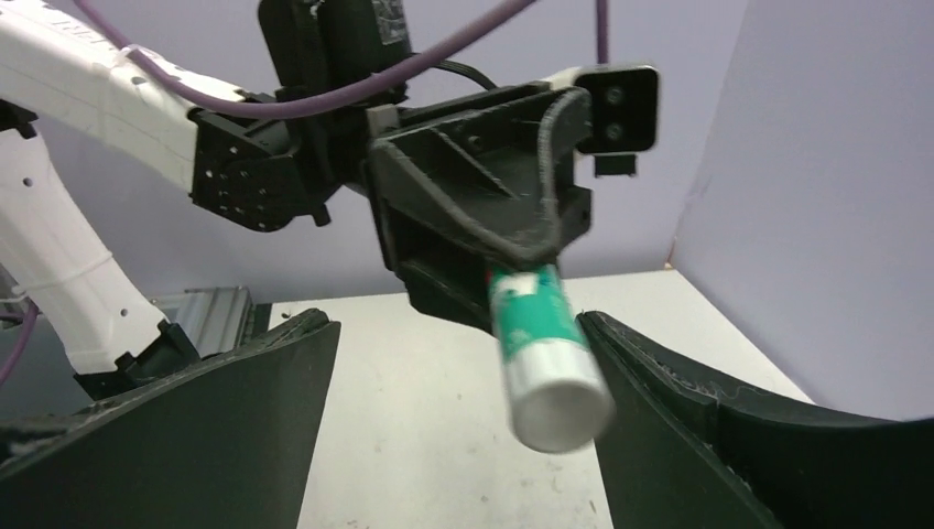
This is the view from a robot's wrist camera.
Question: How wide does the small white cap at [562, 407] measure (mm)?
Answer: 19mm

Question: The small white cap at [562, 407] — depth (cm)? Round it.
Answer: 9cm

